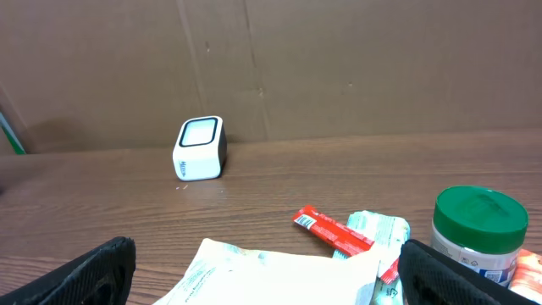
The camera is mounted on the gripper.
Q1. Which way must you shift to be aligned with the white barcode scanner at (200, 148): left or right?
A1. Left.

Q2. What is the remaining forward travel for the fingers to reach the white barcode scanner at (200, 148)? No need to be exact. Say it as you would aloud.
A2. Forty centimetres.

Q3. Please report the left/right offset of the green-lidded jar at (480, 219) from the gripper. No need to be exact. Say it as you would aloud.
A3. Right by seventeen centimetres.

